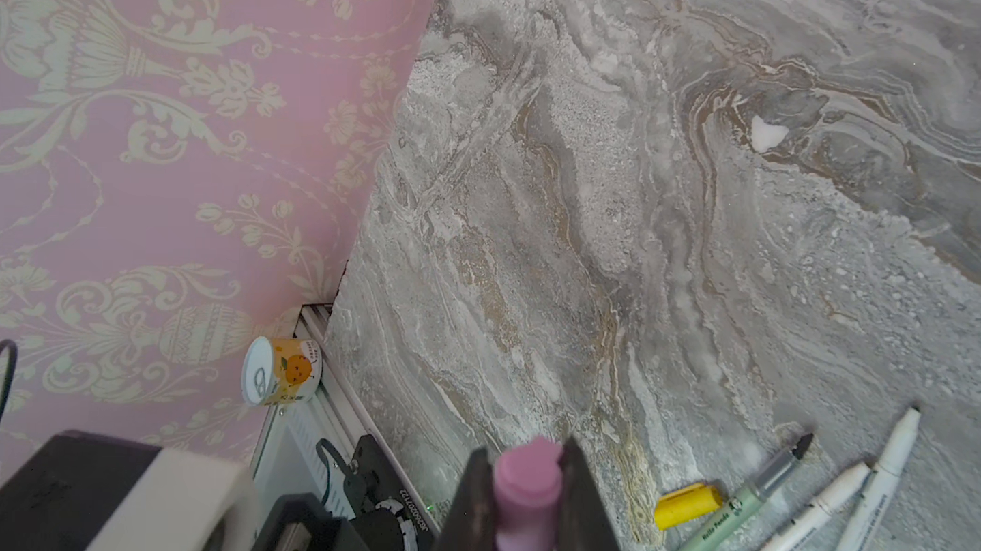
<question>In a swap of the pale green pen @ <742, 507> and the pink pen @ <528, 472>, is the pink pen @ <528, 472>'s trip across the image toward the right or left?
A: left B: right</question>
<answer>B</answer>
<question>To shove the pale green pen @ <742, 507> toward the middle of the image, which side of it do you press on, left or right?
A: left B: right</question>
<answer>B</answer>
